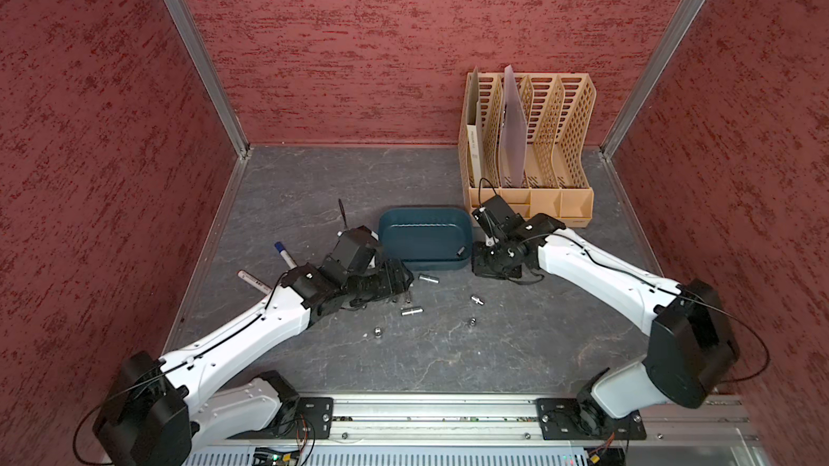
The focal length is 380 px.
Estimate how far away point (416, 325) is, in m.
0.87
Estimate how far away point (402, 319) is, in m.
0.88
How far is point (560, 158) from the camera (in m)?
1.20
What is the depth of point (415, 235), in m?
1.03
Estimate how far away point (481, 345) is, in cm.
84.8
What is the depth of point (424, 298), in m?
0.92
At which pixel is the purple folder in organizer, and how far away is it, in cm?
(511, 168), 117.1 cm
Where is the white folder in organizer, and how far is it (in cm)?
(474, 138), 88.3 cm
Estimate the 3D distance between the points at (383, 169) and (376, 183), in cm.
6.0
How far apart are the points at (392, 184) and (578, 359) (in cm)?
64.1
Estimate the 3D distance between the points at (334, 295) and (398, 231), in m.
0.46
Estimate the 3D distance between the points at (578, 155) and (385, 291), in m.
0.70
